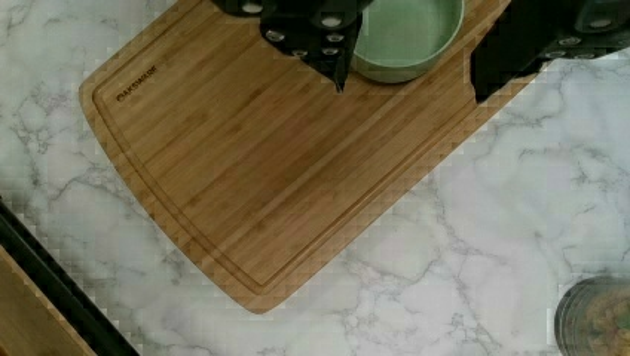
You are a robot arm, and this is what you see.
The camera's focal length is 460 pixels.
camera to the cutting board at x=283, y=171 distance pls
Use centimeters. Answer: 43.3cm
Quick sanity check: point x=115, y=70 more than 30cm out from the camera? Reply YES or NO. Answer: YES
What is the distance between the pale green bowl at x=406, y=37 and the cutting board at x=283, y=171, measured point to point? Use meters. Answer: 0.175m
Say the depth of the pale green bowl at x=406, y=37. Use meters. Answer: 0.443m
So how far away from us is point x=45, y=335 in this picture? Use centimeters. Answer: 38.1cm
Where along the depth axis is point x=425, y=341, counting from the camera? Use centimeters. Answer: 41.9cm
